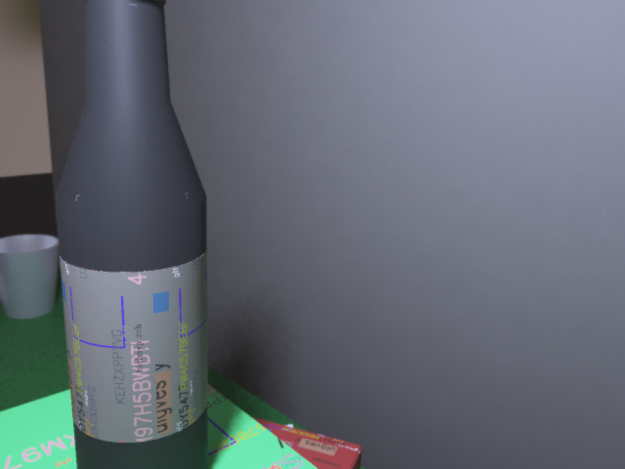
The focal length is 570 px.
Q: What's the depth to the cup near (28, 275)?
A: 24.0 in
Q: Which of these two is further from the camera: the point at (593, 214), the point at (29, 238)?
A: the point at (29, 238)
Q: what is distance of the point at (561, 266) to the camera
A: 14.2 in
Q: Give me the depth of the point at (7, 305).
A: 24.5 in
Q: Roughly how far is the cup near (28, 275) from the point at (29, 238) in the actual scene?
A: 2.7 in
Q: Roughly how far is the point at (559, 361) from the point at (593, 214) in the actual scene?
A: 3.9 in
